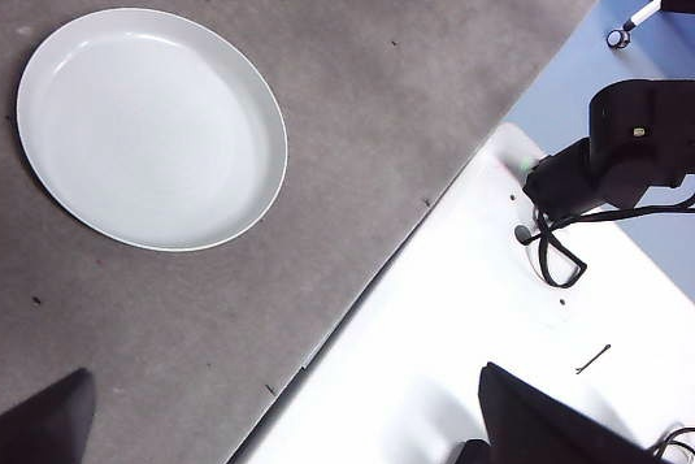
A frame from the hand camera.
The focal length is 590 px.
- Please check if the plate's width goes beyond 0.42 metres.
- Nope
- Depth to the white bench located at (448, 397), please. Report lengths in m. Reply in plain English.
- The camera sees the white bench at a depth of 0.457 metres.
- How far back from the lens is the plate? Report lengths in m. Reply in plain English.
- Seen from the camera, the plate lies at a depth of 0.422 metres.
